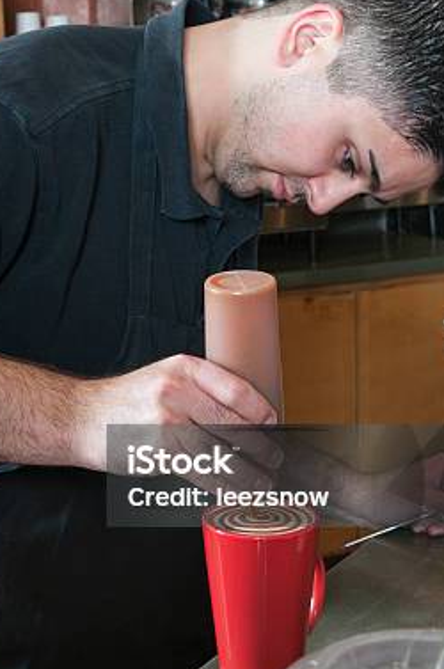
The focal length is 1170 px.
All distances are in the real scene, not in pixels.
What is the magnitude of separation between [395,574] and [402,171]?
1.34 ft

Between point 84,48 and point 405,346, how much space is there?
2.06 m

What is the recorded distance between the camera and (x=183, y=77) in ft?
4.03

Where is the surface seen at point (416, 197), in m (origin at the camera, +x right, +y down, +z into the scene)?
(0.54, -0.38, 3.25)

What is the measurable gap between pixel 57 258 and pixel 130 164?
13 centimetres

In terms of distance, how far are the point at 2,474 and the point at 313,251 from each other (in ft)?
6.83

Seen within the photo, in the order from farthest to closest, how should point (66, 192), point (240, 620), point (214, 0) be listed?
point (214, 0) > point (66, 192) > point (240, 620)

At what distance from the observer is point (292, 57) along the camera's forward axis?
1.21 m

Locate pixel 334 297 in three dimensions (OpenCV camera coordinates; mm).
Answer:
(289, -96, 3015)

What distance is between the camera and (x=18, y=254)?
116 cm

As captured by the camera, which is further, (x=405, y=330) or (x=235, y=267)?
(x=405, y=330)

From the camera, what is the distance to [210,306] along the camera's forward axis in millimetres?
916

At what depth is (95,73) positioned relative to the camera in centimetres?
120

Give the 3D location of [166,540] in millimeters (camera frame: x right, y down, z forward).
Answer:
(-57, 209, 1199)

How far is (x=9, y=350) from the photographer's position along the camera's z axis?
1186mm

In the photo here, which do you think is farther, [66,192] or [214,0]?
[214,0]

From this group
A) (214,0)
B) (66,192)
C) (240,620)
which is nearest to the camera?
(240,620)

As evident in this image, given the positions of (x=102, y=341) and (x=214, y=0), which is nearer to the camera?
(x=102, y=341)

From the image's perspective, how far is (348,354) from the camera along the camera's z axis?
308cm

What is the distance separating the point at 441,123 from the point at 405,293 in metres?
2.00

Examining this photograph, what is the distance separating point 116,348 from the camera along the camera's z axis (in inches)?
48.2

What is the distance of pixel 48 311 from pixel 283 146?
0.30 metres

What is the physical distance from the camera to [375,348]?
3.10 m
